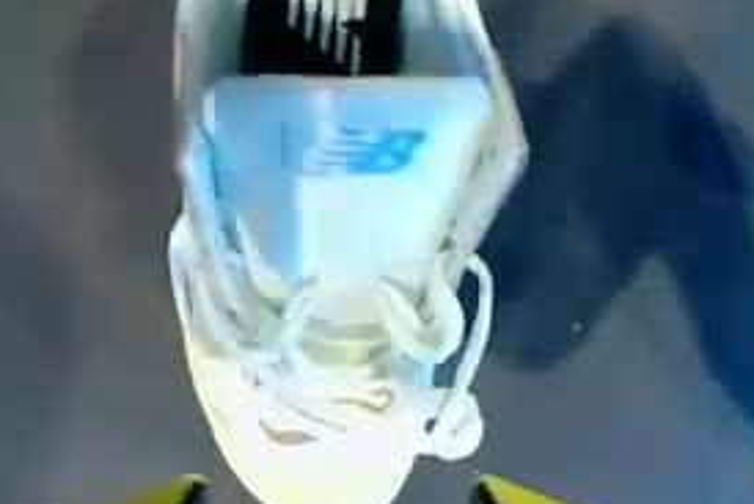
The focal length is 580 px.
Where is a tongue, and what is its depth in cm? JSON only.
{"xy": [342, 172], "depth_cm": 13.3}
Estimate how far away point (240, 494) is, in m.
0.287
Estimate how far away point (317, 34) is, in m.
0.197
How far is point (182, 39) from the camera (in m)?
0.156
